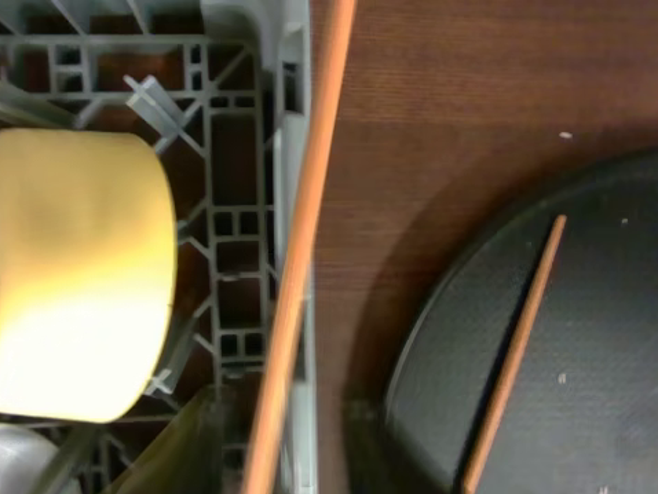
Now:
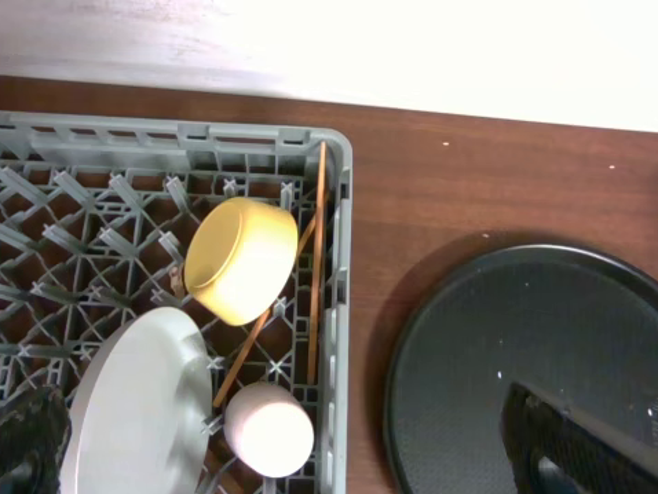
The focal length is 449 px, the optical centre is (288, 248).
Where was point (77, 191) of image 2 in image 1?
out of view
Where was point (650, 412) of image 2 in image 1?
out of view
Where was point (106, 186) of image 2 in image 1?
out of view
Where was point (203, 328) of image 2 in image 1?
hidden
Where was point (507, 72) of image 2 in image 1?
out of view
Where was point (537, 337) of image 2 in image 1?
[632, 314]
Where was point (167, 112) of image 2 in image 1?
out of view
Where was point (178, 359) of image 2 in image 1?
out of view
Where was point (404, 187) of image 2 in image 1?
[416, 43]
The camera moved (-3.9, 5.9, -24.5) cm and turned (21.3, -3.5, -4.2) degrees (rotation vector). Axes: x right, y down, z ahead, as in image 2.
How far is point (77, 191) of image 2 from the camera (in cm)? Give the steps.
Match in image 1: out of view, so can't triangulate
Depth by eye ≈ 47.9 cm
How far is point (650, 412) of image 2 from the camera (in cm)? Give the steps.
Match in image 1: out of view, so can't triangulate
Depth by eye ≈ 45.7 cm
